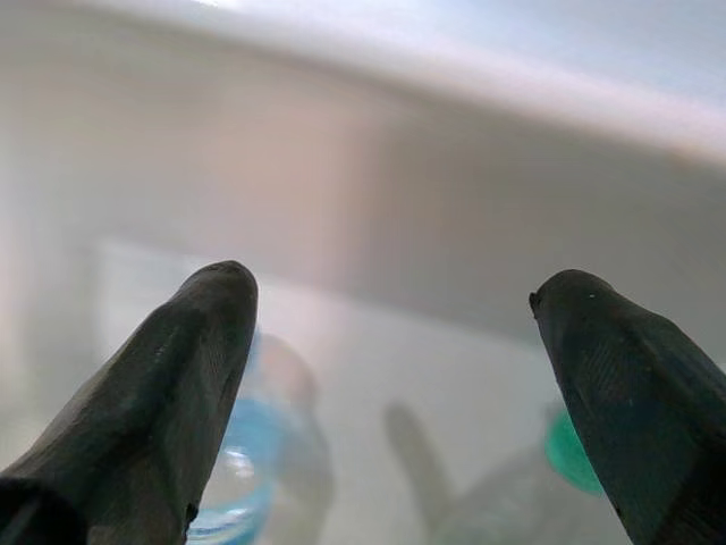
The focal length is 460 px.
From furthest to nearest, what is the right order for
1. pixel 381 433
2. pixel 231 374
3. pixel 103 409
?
pixel 381 433 → pixel 231 374 → pixel 103 409

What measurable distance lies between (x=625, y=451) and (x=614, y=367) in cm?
1.3

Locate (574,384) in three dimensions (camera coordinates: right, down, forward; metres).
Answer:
(0.040, 0.022, 0.085)

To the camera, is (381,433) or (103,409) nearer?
(103,409)

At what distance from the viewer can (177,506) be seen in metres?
0.066

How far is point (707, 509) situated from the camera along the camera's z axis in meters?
0.058

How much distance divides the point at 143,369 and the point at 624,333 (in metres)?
0.072

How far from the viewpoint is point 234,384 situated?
8.4 centimetres

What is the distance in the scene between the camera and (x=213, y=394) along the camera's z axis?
7.3 cm

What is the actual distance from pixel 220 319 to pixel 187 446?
2.0cm

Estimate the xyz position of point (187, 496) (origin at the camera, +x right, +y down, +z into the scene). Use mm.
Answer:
(-26, 34, 69)

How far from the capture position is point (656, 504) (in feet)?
0.216

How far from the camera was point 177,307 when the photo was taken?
7.6cm

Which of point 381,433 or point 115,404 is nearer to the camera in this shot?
point 115,404

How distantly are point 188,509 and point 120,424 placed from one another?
2.4 centimetres

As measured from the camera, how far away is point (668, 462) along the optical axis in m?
0.062

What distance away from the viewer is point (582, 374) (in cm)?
8.2

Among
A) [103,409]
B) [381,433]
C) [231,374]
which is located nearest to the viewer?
[103,409]

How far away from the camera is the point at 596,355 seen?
0.255 ft

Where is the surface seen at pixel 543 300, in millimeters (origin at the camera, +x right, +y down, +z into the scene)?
(39, 7, 98)

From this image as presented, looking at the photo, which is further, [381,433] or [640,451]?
[381,433]

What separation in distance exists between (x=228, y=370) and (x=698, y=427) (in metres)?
0.069
